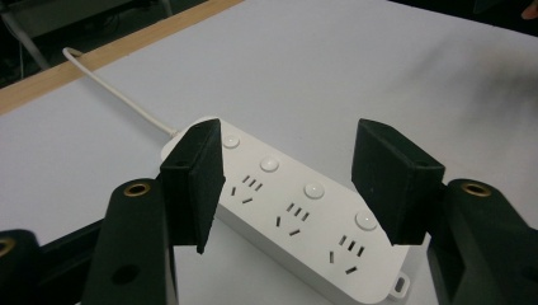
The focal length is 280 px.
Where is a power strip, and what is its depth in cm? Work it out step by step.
Position in the image: (303, 219)
Endpoints: (275, 258), (332, 181)
Apparent span = √((332 − 275)² + (258 − 181)²) = 96 px
Physical span ≈ 7.1 cm
Distance = focal length × physical span / apparent span = 280 × 7.1 / 96 = 20.7 cm
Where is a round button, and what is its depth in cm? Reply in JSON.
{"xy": [364, 219], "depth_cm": 18.9}
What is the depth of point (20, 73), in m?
1.444
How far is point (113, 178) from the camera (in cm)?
26.0
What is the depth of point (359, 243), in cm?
18.0
